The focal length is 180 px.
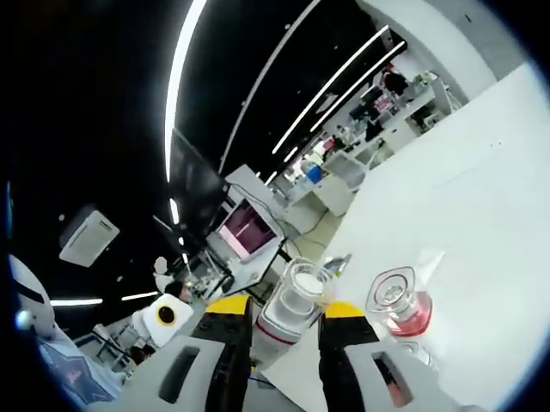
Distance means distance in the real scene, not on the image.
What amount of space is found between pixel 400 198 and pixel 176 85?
1.946m

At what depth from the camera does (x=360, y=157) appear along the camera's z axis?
8.038ft

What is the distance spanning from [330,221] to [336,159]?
1.614 m

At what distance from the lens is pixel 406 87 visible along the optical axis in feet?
7.169

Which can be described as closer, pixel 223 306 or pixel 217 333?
pixel 217 333

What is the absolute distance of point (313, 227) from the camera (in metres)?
3.864

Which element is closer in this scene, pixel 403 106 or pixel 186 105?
pixel 186 105

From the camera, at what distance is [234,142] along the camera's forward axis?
3740mm

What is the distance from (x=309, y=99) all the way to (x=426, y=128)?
3.642 metres

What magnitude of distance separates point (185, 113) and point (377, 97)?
4.205 meters

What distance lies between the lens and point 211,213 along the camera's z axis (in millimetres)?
826

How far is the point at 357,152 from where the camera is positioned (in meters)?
2.417

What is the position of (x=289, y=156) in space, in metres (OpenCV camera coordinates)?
(0.088, -1.770, 5.300)

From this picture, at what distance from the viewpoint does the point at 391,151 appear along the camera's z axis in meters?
2.129

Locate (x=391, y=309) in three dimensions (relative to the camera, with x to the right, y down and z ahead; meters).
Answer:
(0.074, 0.066, 0.100)

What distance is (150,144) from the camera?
5.981ft

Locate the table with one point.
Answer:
(465, 206)

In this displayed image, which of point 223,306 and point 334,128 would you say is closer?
point 223,306
